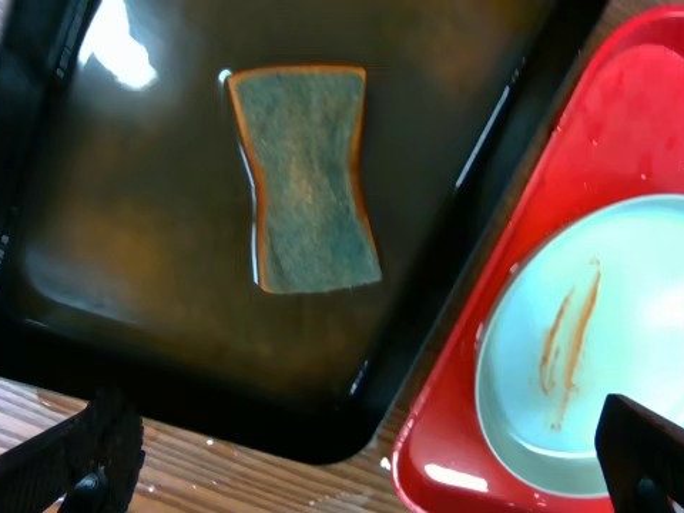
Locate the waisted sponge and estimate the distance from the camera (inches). x=304, y=177, 7 inches
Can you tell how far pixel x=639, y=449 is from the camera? around 3 inches
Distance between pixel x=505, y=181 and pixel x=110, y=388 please around 8 inches
